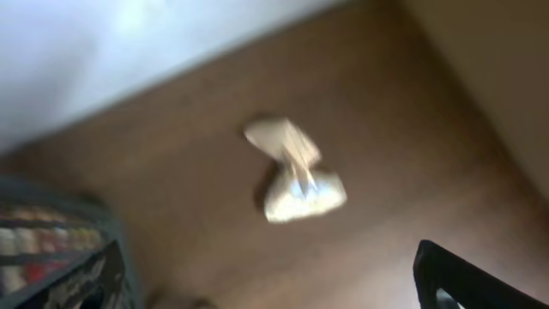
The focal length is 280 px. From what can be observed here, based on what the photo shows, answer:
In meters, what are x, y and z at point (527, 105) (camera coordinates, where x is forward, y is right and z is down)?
(0.420, 0.389, -0.074)

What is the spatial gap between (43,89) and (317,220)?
0.497 m

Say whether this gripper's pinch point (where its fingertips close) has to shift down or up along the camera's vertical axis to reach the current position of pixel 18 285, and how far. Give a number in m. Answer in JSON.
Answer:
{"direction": "down", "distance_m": 0.078}

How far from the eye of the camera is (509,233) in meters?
0.446

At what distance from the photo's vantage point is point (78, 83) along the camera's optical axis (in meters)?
0.467

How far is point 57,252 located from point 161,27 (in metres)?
0.344

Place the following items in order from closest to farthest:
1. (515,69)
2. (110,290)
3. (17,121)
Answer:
(110,290) < (515,69) < (17,121)

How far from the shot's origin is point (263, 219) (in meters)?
0.474

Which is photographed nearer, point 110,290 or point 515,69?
point 110,290

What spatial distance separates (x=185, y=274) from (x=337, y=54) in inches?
19.12

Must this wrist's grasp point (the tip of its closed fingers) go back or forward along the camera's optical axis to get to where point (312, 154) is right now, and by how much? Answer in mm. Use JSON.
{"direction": "forward", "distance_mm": 350}

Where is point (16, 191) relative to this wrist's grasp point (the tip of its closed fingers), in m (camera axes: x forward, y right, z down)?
(0.191, -0.265, 0.005)

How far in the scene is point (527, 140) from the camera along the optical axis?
442mm

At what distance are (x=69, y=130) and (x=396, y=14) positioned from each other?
0.688m

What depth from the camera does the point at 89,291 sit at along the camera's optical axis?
3.02 inches

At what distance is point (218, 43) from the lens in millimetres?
535

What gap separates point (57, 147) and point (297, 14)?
0.536 m

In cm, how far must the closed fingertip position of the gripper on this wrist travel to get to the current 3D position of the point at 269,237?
38.6

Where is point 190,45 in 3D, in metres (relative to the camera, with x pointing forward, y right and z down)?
(0.507, -0.148, -0.197)

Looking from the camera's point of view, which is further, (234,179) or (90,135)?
(90,135)

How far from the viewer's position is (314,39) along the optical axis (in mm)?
556

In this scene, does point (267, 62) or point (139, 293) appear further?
point (267, 62)

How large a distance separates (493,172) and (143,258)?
61.4 cm

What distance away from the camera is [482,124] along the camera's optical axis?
49.3cm

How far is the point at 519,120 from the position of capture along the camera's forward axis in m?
0.442

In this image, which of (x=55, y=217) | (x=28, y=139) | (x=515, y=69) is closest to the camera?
(x=55, y=217)

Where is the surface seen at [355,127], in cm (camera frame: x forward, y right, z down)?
(50.5, 15.2, -4.7)
